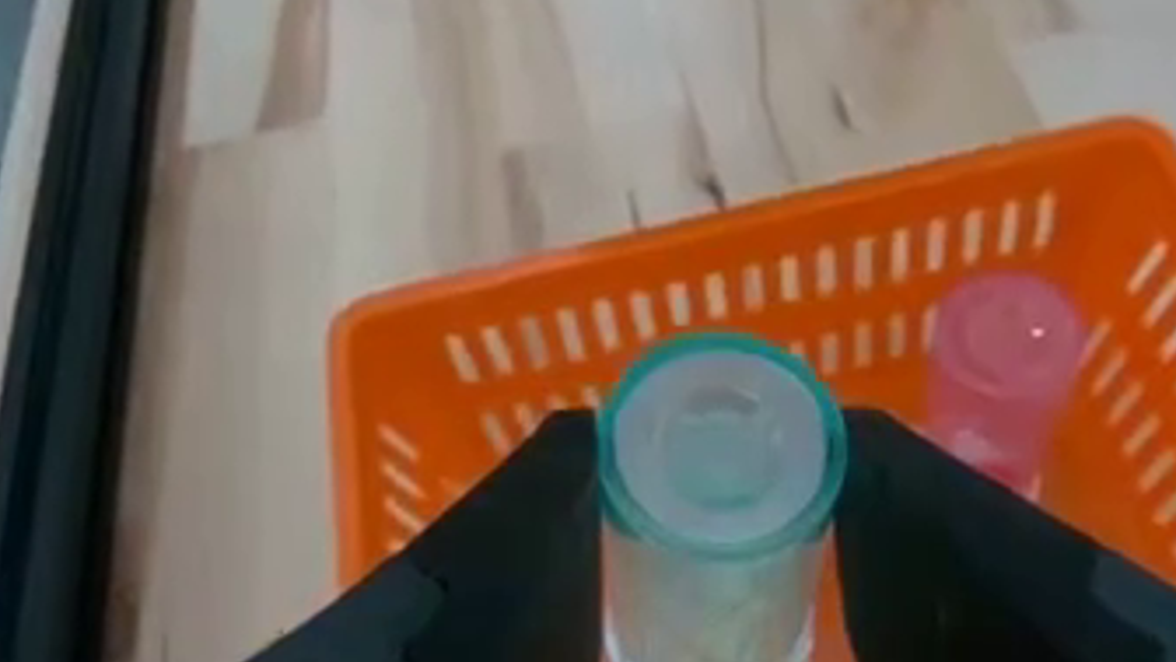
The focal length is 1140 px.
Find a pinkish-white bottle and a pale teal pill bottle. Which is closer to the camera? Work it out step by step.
Pinkish-white bottle: at (1006, 355), depth ≈ 17.2 cm
Pale teal pill bottle: at (719, 506), depth ≈ 9.5 cm
Comparison: 9.5 < 17.2
Closer to the camera: pale teal pill bottle
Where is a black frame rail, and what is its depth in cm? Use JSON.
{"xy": [75, 152], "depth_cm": 28.8}
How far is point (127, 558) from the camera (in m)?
0.242
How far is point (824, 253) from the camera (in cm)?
20.6
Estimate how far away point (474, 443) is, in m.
0.225
